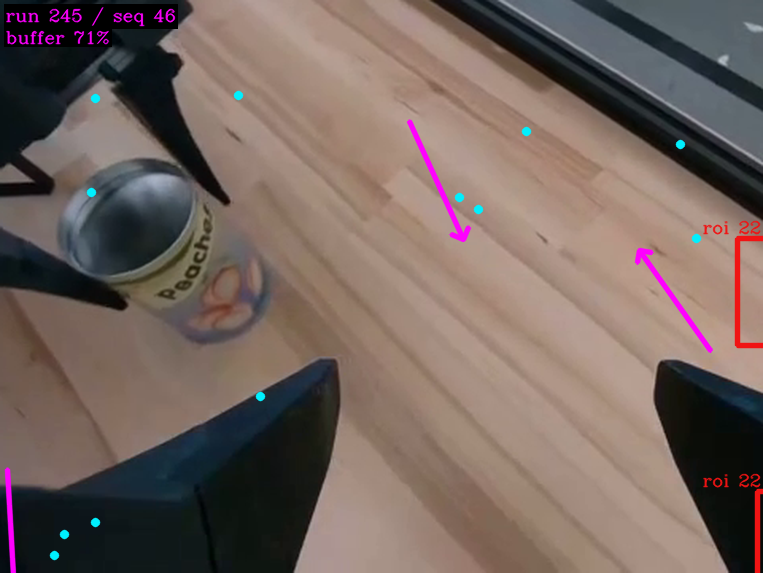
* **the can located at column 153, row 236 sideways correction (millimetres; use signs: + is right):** -155
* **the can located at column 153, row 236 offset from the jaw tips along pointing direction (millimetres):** 141
